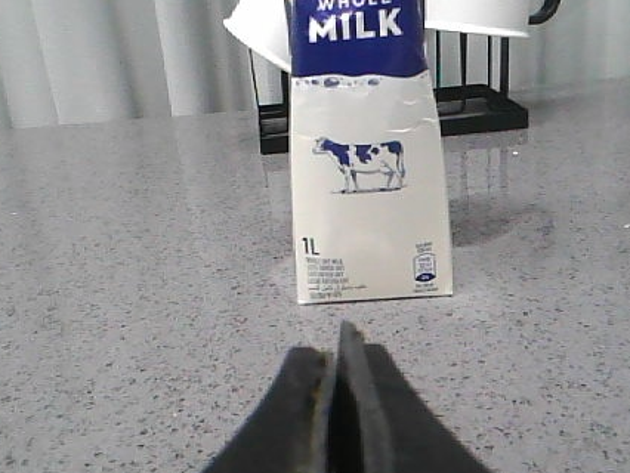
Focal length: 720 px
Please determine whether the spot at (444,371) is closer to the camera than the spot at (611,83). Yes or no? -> Yes.
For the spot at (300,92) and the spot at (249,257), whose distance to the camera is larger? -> The spot at (249,257).
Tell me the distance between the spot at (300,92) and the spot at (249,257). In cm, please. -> Around 13.3 cm.
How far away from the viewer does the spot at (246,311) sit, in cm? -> Around 34.9 cm.
